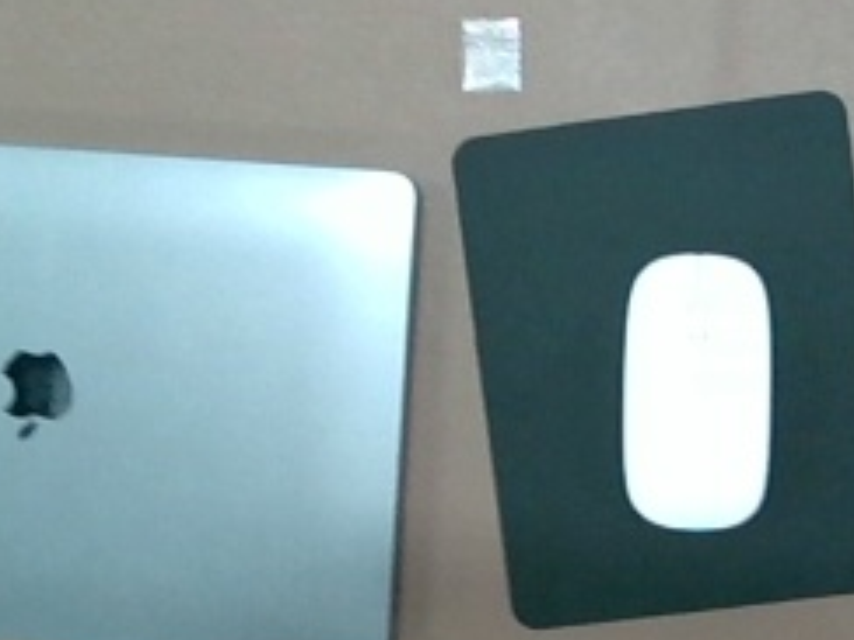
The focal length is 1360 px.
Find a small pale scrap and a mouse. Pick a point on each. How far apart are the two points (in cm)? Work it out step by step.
Small pale scrap: pixel (488, 40), depth ~ 55.9 cm
Mouse: pixel (698, 313), depth ~ 55.5 cm
Offset across the image ~ 14.2 cm
Depth offset = 55.9 - 55.5 = 0.4 cm
Distance = sqrt(offset across the image**2 + depth offset**2) = sqrt(14.2**2 + 0.4**2) = 14.2 cm
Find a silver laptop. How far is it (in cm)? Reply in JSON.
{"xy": [36, 396], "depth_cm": 56.6}
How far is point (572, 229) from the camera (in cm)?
56.2
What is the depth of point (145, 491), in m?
0.57
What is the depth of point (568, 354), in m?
0.56
